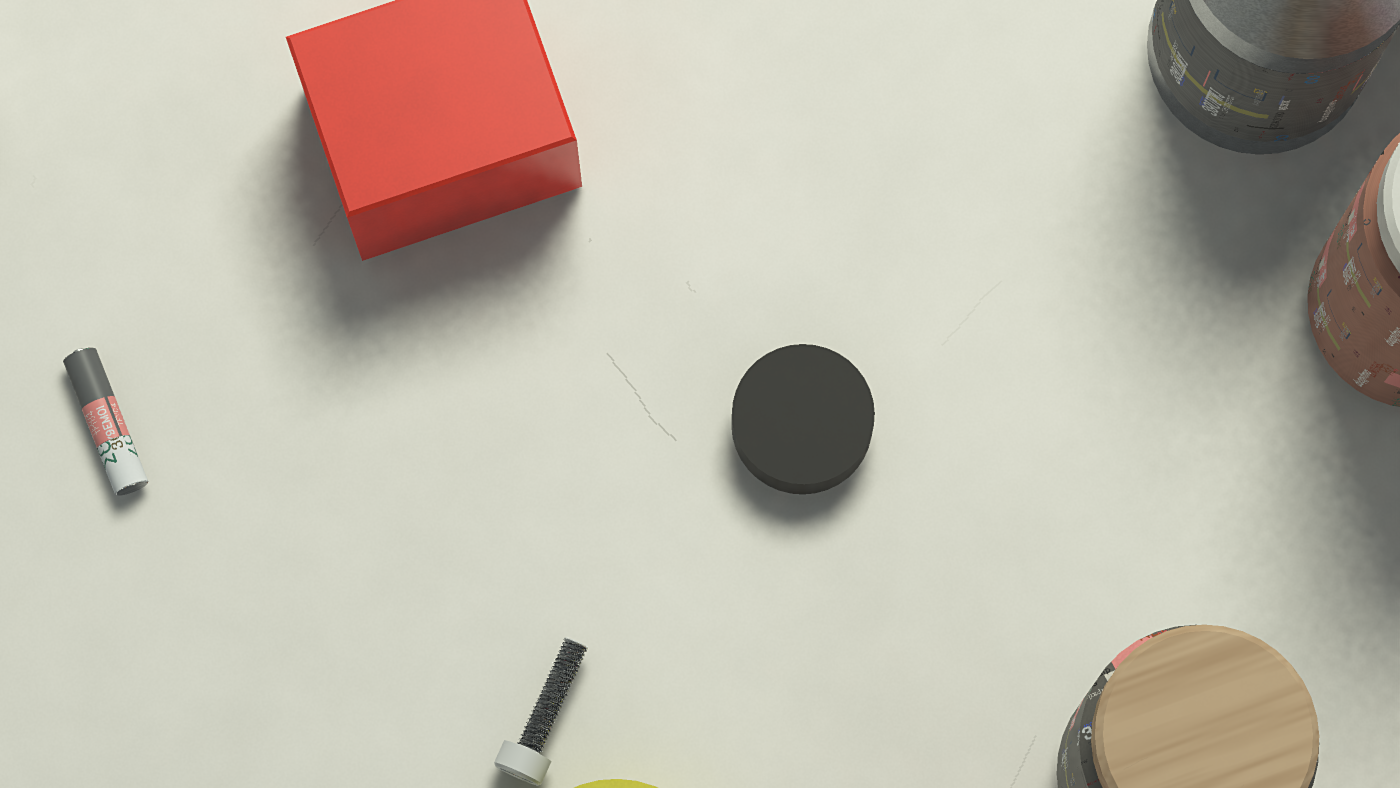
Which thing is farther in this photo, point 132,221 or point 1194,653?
point 132,221

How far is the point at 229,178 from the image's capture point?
123.6cm

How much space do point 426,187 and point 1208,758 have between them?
0.910ft

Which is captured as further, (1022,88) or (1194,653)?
(1022,88)

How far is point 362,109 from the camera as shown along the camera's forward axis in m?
1.182

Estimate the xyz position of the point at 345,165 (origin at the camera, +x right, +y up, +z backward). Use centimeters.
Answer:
(-10.2, 6.6, -117.9)

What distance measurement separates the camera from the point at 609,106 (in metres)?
1.240

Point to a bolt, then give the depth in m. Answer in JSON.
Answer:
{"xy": [542, 719], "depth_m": 1.192}

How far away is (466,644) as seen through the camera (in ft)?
3.960

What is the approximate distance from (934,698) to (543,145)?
7.81 inches

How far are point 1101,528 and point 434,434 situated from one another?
20.0 centimetres

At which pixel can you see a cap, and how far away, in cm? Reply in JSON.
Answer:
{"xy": [802, 419], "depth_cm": 120.3}

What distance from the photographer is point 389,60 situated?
1.185 meters

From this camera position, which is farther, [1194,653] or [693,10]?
[693,10]

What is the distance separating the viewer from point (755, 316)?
4.025 feet

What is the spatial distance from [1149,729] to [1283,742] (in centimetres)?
3.6

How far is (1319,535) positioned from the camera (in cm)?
121.3

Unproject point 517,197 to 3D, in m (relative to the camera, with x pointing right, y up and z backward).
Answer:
(-0.054, 0.058, -1.220)

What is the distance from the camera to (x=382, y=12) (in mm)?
1188
